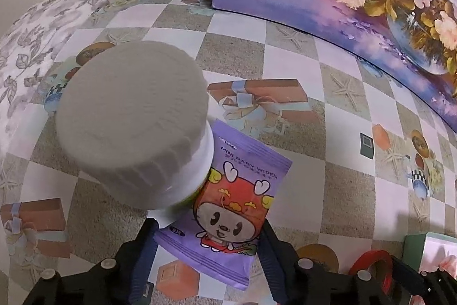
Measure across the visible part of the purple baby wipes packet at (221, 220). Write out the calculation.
Physical span ~ 8.2 cm
Edges: (196, 269), (263, 143)
Apparent span = sqrt((263 - 196)**2 + (269 - 143)**2) = 143 px
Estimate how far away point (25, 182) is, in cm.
14.6
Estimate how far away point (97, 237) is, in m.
0.138
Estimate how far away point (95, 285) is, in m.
0.061
